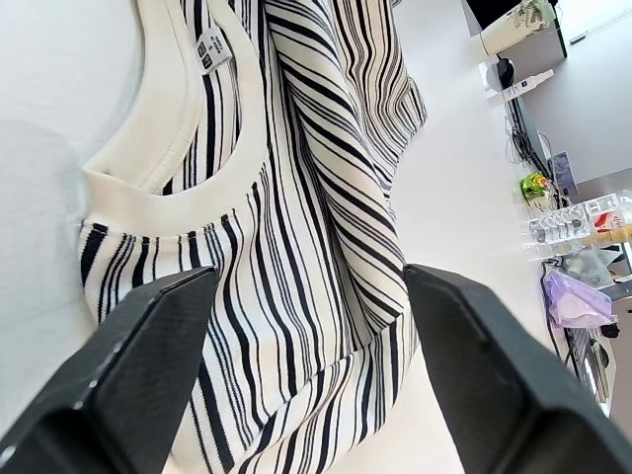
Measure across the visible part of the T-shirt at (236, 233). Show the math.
True size ≈ 15.6 cm
Opposite edges: (82, 228), (396, 240)
Apparent size = √((396 − 82)² + (240 − 228)²) = 314 px
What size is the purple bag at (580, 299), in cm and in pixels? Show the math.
True size ≈ 11.4 cm
Opposite edges: (549, 299), (609, 299)
Apparent size = 609 − 549 = 60 px
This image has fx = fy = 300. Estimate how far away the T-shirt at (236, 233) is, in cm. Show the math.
Depth = focal length × true size / apparent size = 300 × 15.6 / 314 = 14.9 cm
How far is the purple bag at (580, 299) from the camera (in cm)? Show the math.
Depth = focal length × true size / apparent size = 300 × 11.4 / 60 = 57.0 cm
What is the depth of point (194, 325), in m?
0.09
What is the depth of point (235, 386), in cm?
12.1
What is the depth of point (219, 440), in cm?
11.1
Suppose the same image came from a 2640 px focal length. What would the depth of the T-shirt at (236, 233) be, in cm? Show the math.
Depth = focal length × true size / apparent size = 2640 × 15.6 / 314 = 131.2 cm
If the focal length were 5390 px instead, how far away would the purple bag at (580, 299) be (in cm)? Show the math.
Depth = focal length × true size / apparent size = 5390 × 11.4 / 60 = 1024.1 cm
